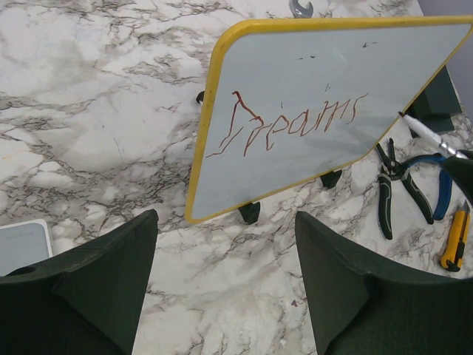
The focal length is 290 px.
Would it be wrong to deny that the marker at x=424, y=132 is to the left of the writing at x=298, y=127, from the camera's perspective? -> No.
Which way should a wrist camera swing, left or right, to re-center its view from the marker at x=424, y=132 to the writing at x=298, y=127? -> Left.
